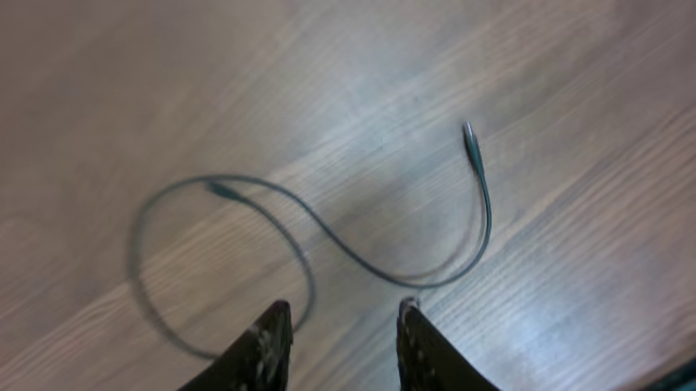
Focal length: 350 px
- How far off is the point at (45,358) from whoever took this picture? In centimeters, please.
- Roughly 37.7 centimetres.
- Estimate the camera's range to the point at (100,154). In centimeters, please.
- Estimated at 35.7 centimetres.
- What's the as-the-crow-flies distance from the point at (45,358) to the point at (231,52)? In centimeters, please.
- I'd say 38.2 centimetres.
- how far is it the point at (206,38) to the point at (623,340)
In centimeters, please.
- Somewhere around 49.6 centimetres.
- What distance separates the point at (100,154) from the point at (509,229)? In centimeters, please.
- Somewhere around 41.3 centimetres.
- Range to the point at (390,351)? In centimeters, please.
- It's 34.9 centimetres away.
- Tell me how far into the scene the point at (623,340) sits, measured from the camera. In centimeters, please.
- Around 33.3 centimetres.
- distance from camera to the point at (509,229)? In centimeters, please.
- About 33.3 centimetres.
